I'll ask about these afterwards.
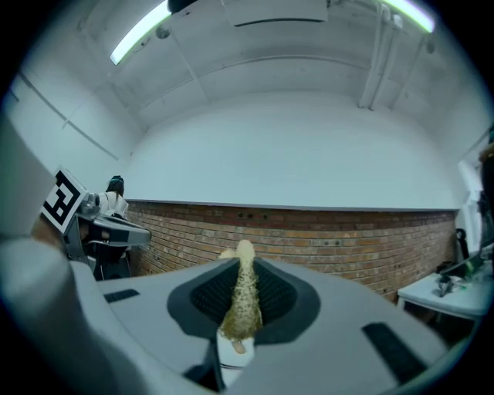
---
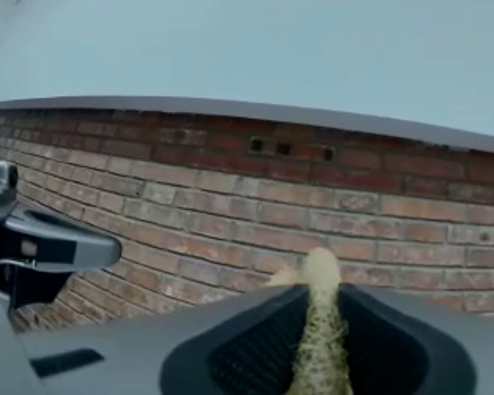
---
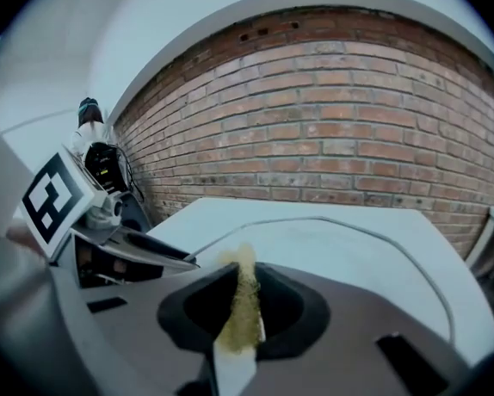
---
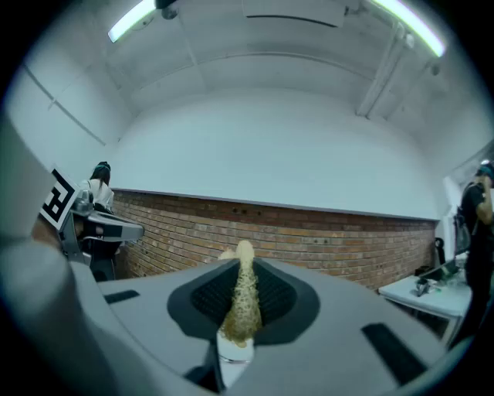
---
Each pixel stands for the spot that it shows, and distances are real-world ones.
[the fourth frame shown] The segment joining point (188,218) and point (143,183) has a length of sixty-two centimetres.
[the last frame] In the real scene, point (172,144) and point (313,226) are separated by one hundred fifty-one centimetres, point to point.
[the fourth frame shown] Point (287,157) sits eighty-five centimetres from the camera.
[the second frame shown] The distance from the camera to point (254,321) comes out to eight centimetres.
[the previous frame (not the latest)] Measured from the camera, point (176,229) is thirty-four centimetres away.
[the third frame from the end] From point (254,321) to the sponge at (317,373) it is five centimetres.
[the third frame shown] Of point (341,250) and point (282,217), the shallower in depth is point (341,250).
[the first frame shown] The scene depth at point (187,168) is one hundred four centimetres.
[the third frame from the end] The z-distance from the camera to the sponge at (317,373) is nine centimetres.
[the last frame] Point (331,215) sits eighty-two centimetres from the camera.
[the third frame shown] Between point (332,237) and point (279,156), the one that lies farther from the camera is point (279,156).
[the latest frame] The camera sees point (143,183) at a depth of ninety-two centimetres.
